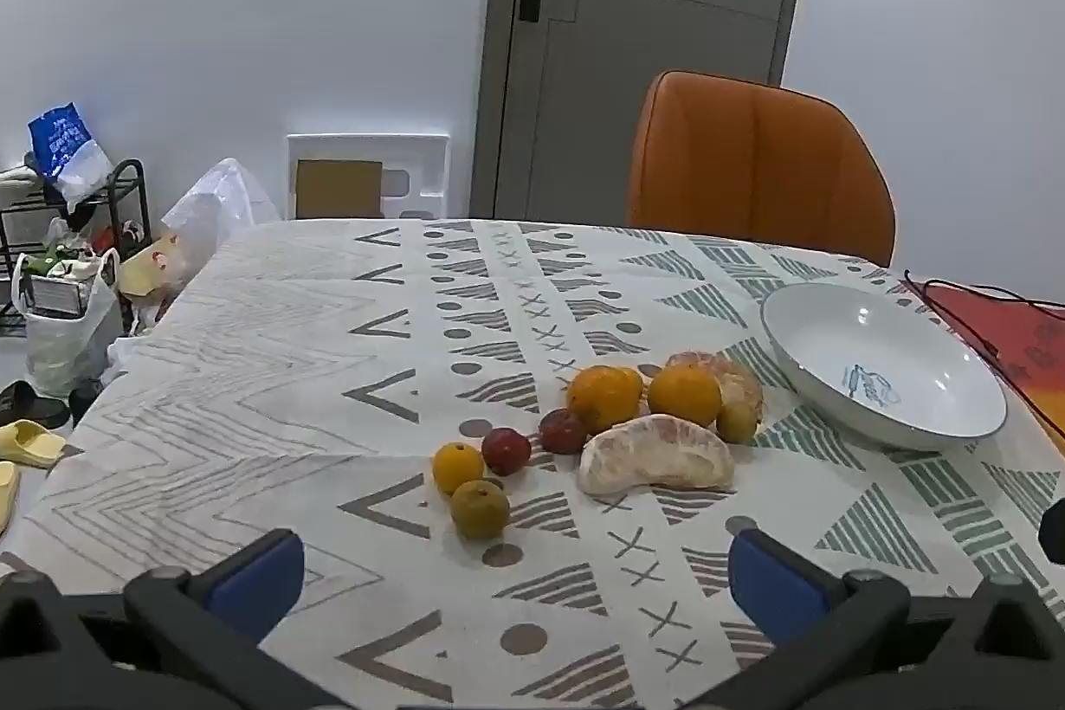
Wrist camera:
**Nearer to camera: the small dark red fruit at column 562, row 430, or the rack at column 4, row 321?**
small dark red fruit

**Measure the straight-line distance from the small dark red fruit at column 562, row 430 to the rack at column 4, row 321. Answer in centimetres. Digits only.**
215.4

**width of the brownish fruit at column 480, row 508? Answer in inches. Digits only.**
1.1

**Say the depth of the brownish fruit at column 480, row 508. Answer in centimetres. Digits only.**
28.5

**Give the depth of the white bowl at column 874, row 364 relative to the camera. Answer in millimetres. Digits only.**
467

